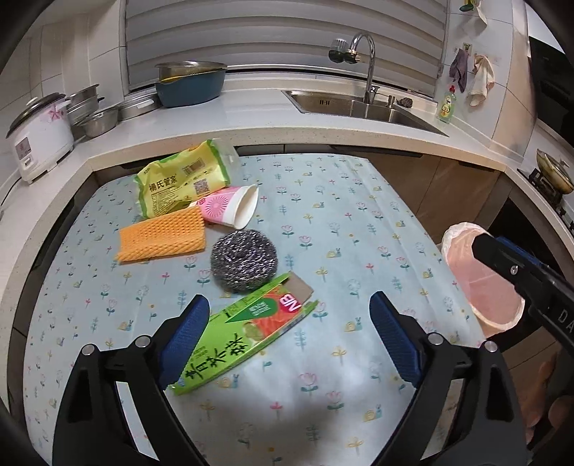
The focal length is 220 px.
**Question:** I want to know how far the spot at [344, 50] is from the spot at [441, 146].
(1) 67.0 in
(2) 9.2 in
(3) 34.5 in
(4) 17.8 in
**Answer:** (4)

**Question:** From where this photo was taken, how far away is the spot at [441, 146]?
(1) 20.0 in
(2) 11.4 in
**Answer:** (1)

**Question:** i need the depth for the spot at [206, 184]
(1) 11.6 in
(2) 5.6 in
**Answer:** (1)

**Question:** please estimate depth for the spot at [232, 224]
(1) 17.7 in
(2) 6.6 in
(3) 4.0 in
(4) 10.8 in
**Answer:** (4)

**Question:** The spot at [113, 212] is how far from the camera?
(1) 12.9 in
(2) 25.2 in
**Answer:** (1)

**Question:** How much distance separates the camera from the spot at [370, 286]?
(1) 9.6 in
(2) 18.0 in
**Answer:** (1)

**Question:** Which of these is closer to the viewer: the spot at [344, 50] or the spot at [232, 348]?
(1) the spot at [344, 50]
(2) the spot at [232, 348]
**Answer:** (2)

